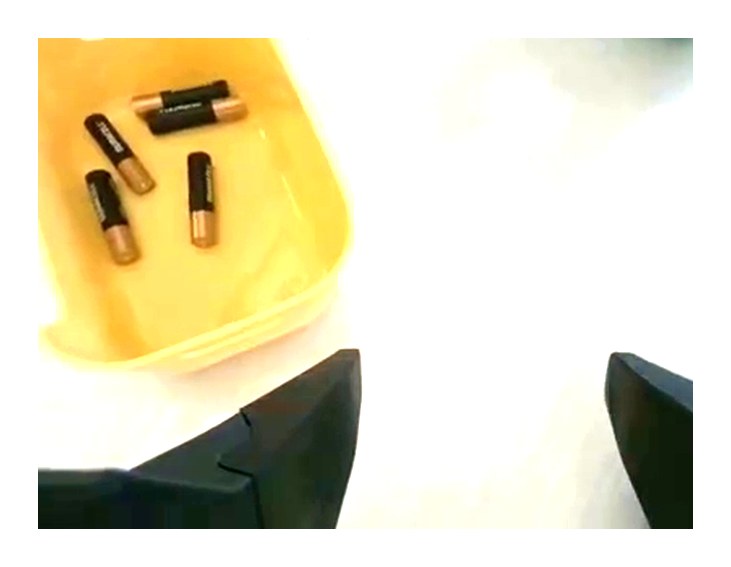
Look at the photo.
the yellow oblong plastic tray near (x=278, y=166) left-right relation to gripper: Left
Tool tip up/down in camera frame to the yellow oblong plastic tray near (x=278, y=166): Up
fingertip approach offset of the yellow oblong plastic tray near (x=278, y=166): 0.149 m
